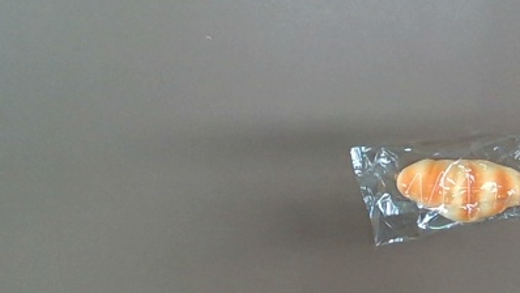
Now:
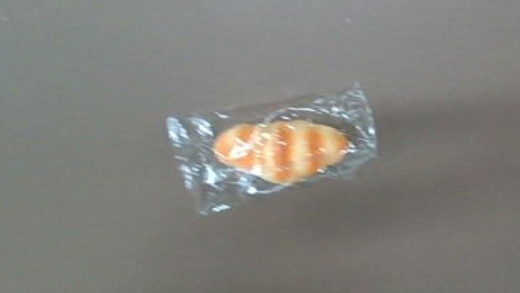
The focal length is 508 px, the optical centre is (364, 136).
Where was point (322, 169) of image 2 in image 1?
[503, 210]
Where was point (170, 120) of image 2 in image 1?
[355, 150]
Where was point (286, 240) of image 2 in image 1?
[452, 277]
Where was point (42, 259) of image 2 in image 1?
[207, 277]
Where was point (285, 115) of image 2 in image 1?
[469, 154]
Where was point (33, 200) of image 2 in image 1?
[208, 218]
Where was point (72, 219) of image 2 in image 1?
[243, 239]
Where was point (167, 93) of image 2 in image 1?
[355, 123]
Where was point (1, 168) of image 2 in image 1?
[183, 184]
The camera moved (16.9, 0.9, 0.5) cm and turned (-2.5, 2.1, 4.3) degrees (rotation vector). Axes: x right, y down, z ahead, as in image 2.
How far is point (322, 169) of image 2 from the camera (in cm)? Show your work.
Same point in image 1: (503, 210)
Lens distortion: small
Corrected for the turn = (503, 210) rotated by (2.5, -2.1, -4.3) degrees = (487, 177)
Disparity in x = 487 − 322 = 165 px
Pixels from centre = 487 − 364 = 123 px
Depth = (focal length × move right − pixels from centre × move ahead) / disparity = (508 × 16.9 − 123 × 0.5) / 165 = (8585.2 − 61.5) / 165 = 8523.7 / 165 = 51.7 cm
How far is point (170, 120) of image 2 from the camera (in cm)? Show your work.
Same point in image 1: (355, 150)
Lens distortion: small
Corrected for the turn = (355, 150) rotated by (2.5, -2.1, -4.3) degrees = (337, 129)
Disparity in x = 337 − 170 = 167 px
Pixels from centre = 337 − 364 = -27 px
Depth = (focal length × move right − pixels from centre × move ahead) / disparity = (508 × 16.9 − (-27) × 0.5) / 167 = (8585.2 − (-13.5)) / 167 = 8598.7 / 167 = 51.5 cm
